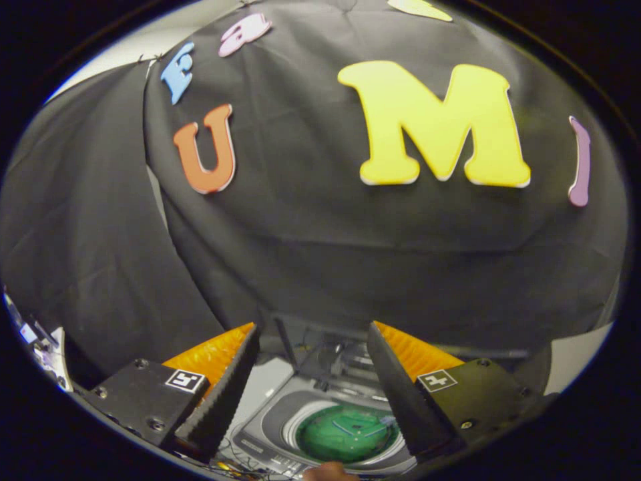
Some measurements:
1. distance camera pixel (268, 112)
Answer in a sentence.
From the lens, pixel (268, 112) is about 41.3 cm away.
2. distance camera pixel (251, 262)
Answer in a sentence.
From the lens, pixel (251, 262) is about 68.8 cm away.
3. distance camera pixel (256, 89)
Answer in a sentence.
From the lens, pixel (256, 89) is about 38.8 cm away.
4. distance camera pixel (399, 162)
Answer in a sentence.
From the lens, pixel (399, 162) is about 36.1 cm away.
5. distance camera pixel (459, 290)
Answer in a sentence.
From the lens, pixel (459, 290) is about 44.8 cm away.
6. distance camera pixel (443, 331)
Answer in a sentence.
From the lens, pixel (443, 331) is about 52.1 cm away.
7. Could you tell me how far apart pixel (320, 165) and pixel (251, 262) really are? Answer in a sentence.
A string stretched from pixel (320, 165) to pixel (251, 262) would measure 43.5 cm.
8. If you measured straight from pixel (256, 89) to pixel (443, 331) with a ruler, what would you get? Answer in a sentence.
As the crow flies, pixel (256, 89) to pixel (443, 331) is 93.6 cm.
